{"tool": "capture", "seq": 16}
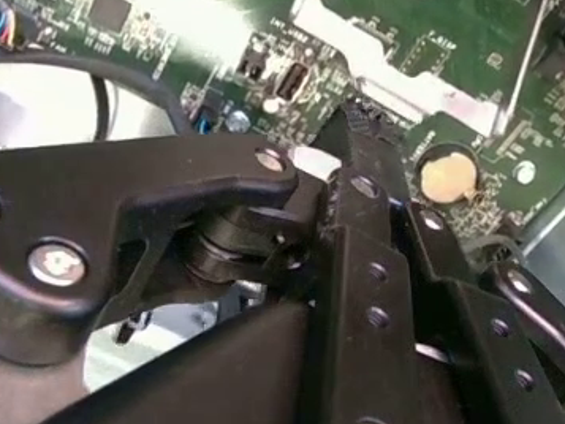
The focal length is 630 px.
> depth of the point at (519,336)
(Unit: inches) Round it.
4 inches
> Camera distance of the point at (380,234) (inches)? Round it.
4 inches
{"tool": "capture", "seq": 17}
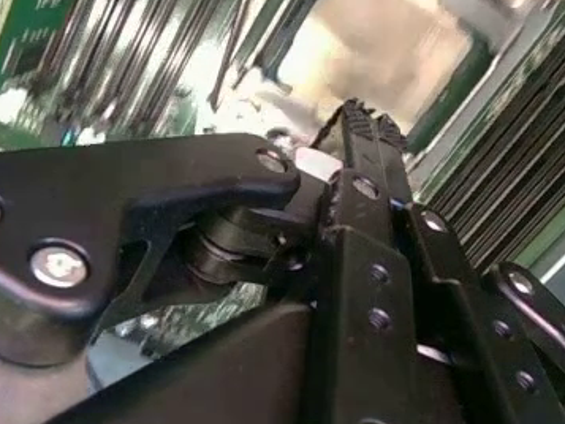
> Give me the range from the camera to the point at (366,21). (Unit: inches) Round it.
7 inches
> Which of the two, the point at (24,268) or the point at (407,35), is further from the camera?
The point at (407,35)
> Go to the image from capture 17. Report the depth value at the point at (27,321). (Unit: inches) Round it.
3 inches
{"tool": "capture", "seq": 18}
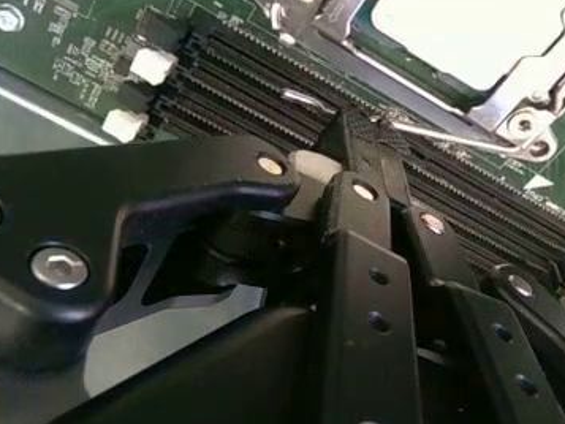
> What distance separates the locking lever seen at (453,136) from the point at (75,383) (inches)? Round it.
5 inches
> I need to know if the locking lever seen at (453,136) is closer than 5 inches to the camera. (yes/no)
No
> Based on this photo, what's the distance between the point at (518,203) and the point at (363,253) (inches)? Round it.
4 inches
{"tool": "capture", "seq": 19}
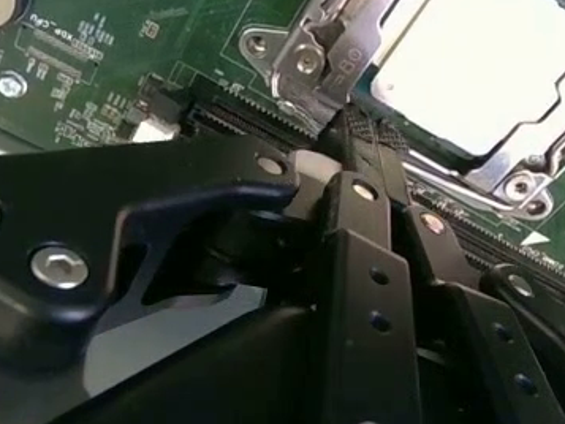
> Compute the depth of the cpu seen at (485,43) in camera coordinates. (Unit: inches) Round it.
6 inches
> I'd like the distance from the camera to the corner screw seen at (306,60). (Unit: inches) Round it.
6 inches
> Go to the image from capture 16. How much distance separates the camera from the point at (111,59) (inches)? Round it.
8 inches
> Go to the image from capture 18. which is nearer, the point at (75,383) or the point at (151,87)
The point at (75,383)
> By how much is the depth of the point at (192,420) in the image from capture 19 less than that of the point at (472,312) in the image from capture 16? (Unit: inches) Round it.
1 inch
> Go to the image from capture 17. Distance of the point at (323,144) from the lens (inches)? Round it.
6 inches
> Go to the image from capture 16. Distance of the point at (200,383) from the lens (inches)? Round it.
3 inches
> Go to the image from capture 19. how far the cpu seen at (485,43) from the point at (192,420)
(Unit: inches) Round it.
5 inches
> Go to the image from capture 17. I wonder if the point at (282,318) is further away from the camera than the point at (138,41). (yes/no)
No
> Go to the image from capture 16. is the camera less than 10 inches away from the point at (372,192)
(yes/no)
Yes
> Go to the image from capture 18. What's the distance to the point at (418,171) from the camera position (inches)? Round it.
7 inches
